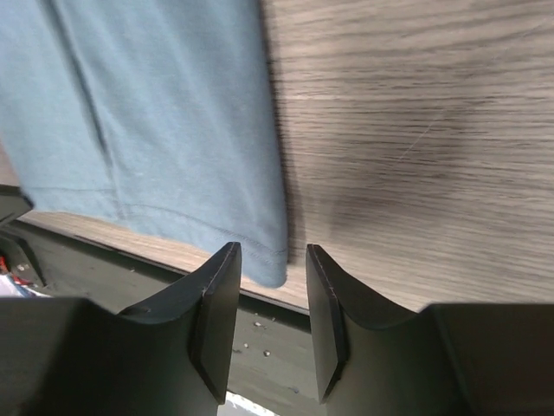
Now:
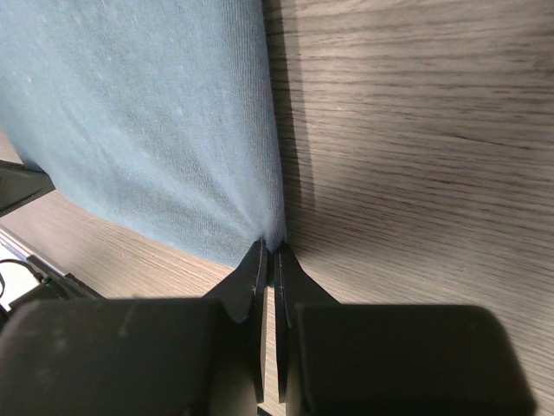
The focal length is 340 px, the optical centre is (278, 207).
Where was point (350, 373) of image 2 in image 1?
on the gripper
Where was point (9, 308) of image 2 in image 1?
out of view
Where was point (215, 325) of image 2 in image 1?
on the gripper
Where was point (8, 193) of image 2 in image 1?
out of view
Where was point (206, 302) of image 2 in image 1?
on the gripper
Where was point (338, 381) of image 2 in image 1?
on the gripper
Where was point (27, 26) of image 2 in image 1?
out of view
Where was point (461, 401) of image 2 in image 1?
on the gripper
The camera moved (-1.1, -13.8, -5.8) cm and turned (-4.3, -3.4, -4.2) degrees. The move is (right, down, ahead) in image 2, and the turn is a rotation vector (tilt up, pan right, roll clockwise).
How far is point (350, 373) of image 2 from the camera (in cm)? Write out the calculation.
In image 1: it moves with the camera, so can't triangulate
Estimated depth ≈ 3.0 cm
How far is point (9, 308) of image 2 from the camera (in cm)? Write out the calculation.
In image 1: out of view, so can't triangulate
Estimated depth ≈ 48.3 cm
